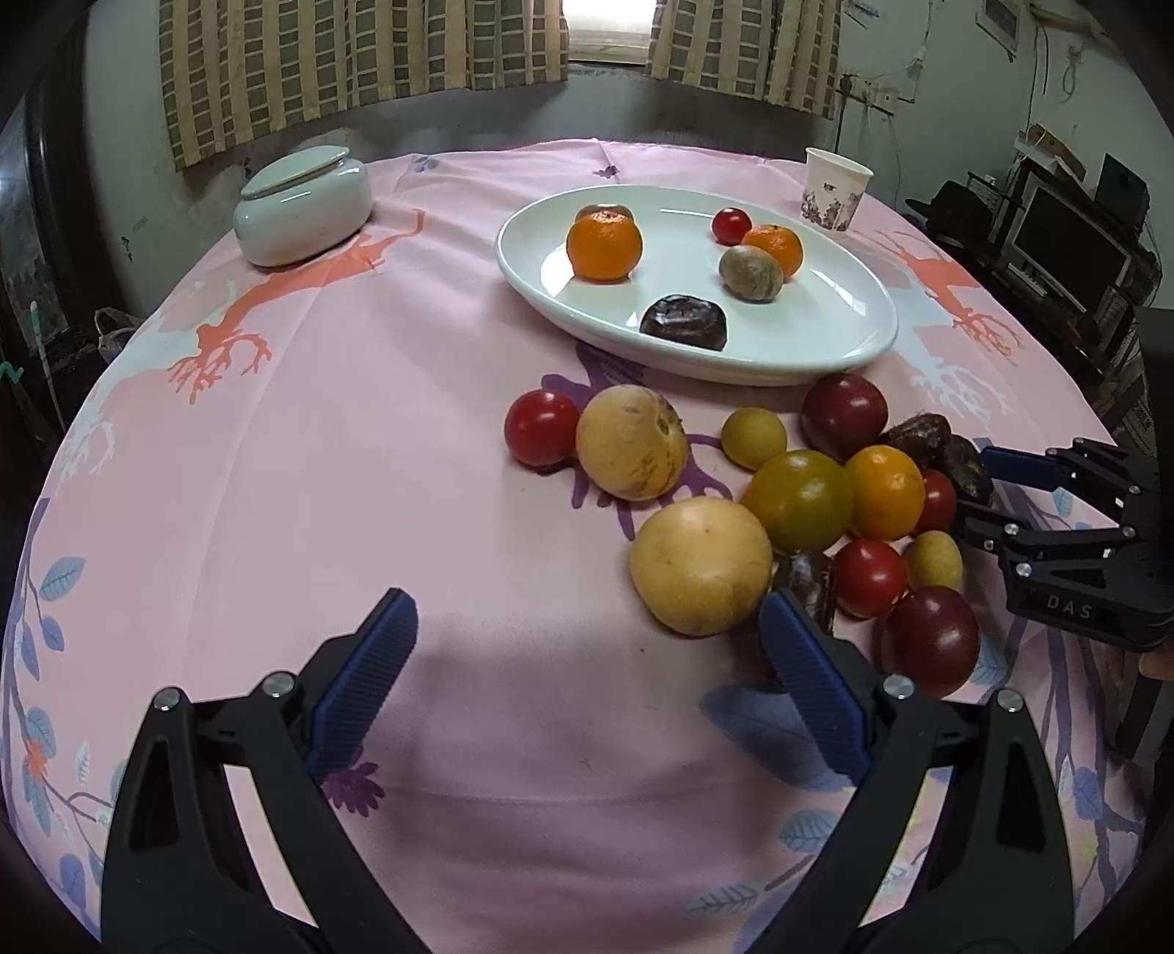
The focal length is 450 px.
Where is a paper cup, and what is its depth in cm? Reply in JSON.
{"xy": [837, 183], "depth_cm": 31.7}
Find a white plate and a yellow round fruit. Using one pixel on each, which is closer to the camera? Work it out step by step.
White plate: pixel (833, 316), depth: about 25.4 cm
Yellow round fruit: pixel (698, 561), depth: about 12.5 cm
Compare the depths: 12.5 < 25.4
Closer to the camera: yellow round fruit
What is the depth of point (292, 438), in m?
0.180
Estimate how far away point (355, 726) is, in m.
0.072
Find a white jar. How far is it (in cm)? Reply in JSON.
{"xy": [307, 200], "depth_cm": 27.0}
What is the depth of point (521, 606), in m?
0.143
